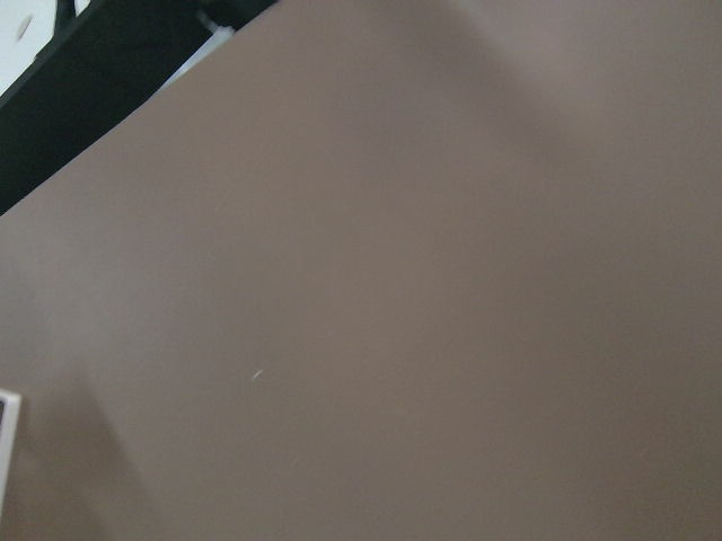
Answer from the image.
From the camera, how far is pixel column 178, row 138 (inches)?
Looks like 18.6 in.
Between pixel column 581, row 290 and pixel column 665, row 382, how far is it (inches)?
They're about 3.3 in apart.
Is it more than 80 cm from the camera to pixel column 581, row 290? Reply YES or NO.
NO
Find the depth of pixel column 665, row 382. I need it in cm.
The camera is 36.0 cm from pixel column 665, row 382.
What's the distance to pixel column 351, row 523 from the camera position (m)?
0.398 m or so.
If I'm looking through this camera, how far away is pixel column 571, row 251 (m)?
It's 0.384 m away.
